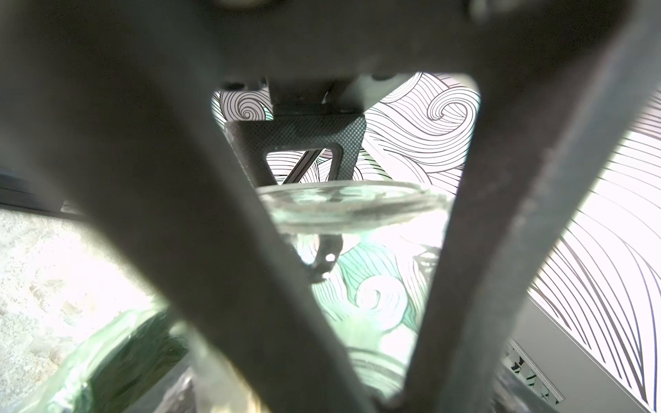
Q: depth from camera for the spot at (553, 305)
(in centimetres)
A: 31.4 cm.
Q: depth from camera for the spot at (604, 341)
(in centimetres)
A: 28.1 cm.
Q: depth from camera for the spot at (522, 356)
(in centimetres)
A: 21.3 cm.
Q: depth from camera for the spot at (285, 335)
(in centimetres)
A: 3.6 cm.
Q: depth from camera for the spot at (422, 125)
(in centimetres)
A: 52.6 cm.
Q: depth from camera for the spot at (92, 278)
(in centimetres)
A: 33.1 cm.
